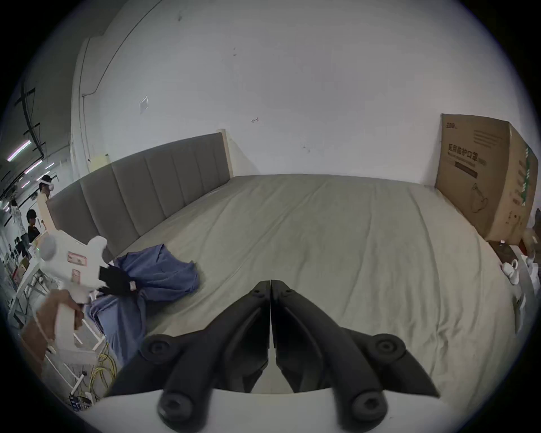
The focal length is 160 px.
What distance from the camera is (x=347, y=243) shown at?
39.4 cm

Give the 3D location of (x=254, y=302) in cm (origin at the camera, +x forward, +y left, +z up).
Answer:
(8.0, 0.9, -4.7)

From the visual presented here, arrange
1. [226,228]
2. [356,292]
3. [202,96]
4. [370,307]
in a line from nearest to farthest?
[370,307], [356,292], [226,228], [202,96]

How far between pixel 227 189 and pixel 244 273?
26.81 inches

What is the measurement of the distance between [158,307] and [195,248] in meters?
0.215

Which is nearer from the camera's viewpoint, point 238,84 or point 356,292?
point 356,292

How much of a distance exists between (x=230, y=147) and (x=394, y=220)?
1117mm

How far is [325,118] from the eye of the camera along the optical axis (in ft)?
2.602

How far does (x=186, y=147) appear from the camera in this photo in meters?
0.759

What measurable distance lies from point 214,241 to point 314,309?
0.455m

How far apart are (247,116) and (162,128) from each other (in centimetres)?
100.4

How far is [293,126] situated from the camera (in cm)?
88.8

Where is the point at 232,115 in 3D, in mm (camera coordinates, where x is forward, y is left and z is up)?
(972, 268, 718)

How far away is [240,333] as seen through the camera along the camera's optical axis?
0.190 feet

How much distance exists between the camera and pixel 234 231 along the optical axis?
51.6cm

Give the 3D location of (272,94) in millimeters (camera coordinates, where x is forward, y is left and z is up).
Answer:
(817, -10, 765)

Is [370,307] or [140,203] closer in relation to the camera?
[370,307]

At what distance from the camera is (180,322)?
0.245 metres

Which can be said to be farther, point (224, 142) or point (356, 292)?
point (224, 142)

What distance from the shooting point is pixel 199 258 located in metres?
0.417

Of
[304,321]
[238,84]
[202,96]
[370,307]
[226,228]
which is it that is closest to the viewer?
[304,321]

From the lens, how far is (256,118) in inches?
36.78

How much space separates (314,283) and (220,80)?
132.7 cm
